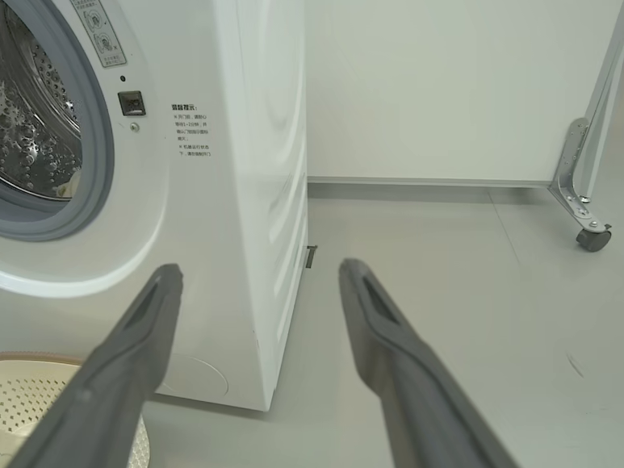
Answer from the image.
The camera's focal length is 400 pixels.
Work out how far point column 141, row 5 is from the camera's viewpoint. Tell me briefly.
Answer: Close to 0.268 meters.
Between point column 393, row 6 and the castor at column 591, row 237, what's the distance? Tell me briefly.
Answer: I get 0.603 meters.
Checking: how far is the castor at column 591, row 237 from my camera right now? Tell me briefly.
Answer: Approximately 0.867 meters.
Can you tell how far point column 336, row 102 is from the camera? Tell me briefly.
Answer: The depth is 0.867 meters.
